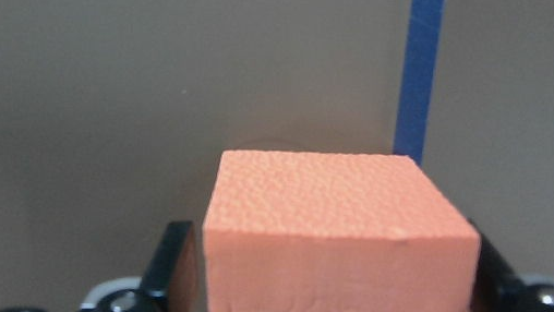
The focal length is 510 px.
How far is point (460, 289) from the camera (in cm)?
11.2
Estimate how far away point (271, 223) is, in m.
0.112
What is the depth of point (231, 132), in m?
0.165
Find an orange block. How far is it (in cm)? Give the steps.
Pixel: (340, 256)
Edge pixels: (206, 266), (474, 266)
Size in the image = 474 - 206 = 268 px
Real size: about 5.9 cm
Distance = focal length * real size / size in the image = 510 * 5.9 / 268 = 11.2 cm
